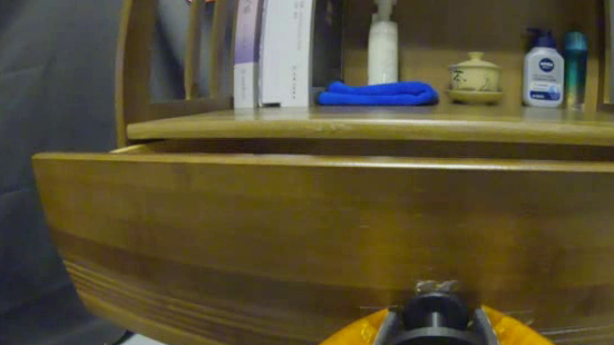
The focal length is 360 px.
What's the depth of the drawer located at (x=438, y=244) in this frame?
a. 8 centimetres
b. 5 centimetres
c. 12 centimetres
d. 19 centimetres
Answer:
c
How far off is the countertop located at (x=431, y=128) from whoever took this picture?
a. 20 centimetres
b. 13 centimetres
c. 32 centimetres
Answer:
a
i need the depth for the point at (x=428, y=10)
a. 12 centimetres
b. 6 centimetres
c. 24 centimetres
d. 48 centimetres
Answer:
d
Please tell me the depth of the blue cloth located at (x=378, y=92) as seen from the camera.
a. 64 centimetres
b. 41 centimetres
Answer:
b
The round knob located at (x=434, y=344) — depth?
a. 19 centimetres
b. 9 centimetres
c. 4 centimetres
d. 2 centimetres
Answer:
b
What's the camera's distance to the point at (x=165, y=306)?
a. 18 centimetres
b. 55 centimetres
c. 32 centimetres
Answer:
a
